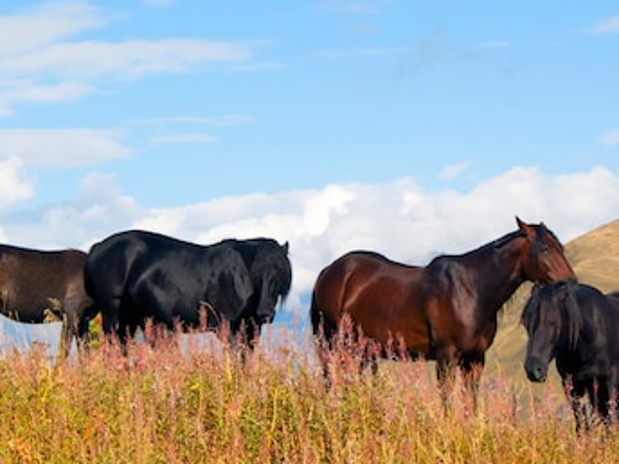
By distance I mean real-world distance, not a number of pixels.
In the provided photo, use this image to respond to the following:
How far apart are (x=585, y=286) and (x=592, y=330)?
2.46 ft

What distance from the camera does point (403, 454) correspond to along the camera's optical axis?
9.63 meters

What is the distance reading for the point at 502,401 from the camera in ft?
34.7

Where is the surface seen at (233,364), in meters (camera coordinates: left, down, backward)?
(0.72, 1.25, -11.43)

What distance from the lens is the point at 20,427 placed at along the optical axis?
9.73 metres

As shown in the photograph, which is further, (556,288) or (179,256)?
(179,256)

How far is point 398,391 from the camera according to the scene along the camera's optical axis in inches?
424

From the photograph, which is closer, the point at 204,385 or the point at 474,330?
the point at 204,385

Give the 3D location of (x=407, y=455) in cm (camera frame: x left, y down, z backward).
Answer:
(-78, 178, -960)

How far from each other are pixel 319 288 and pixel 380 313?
136cm

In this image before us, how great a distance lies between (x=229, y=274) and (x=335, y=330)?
1694mm

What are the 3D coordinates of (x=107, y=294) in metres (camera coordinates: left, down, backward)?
(2.89, 0.89, -17.26)

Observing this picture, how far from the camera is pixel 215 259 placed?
665 inches

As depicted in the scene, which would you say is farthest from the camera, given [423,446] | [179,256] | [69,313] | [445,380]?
[69,313]

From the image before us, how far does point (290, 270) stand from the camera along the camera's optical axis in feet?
54.7

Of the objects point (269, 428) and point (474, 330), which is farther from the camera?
point (474, 330)

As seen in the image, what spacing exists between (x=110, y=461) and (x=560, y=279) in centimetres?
729

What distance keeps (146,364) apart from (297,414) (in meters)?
1.80

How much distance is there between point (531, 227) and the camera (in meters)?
14.7

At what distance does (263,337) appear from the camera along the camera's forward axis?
11606 mm

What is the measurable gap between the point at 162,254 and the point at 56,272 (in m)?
4.89

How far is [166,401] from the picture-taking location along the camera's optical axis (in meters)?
10.2

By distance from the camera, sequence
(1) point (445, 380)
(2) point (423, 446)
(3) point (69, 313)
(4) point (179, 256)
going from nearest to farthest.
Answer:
(2) point (423, 446), (1) point (445, 380), (4) point (179, 256), (3) point (69, 313)
